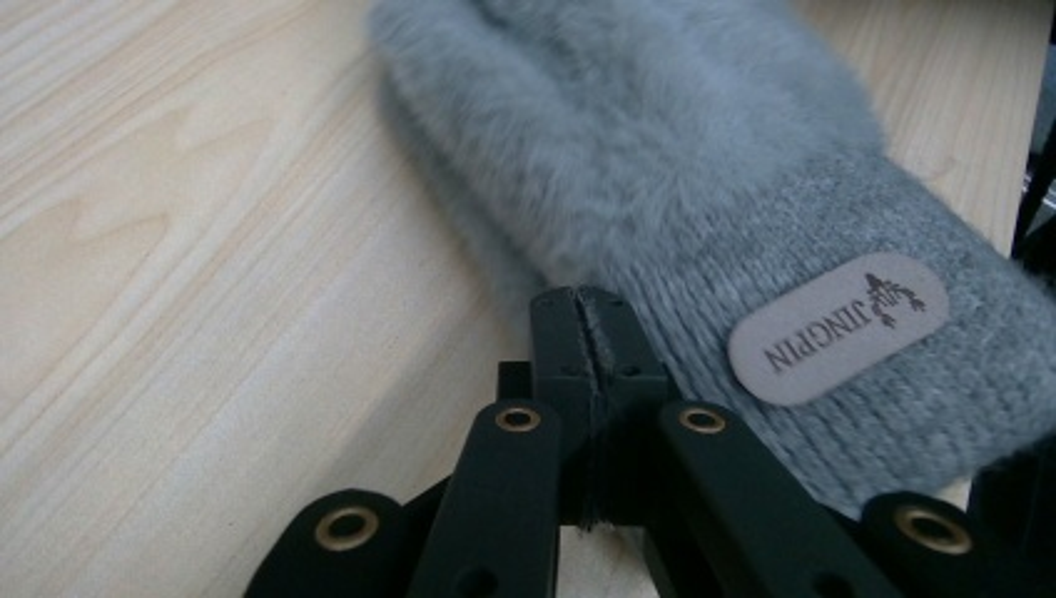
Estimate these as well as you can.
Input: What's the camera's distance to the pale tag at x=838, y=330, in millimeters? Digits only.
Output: 106
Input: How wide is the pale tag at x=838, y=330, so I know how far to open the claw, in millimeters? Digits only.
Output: 21
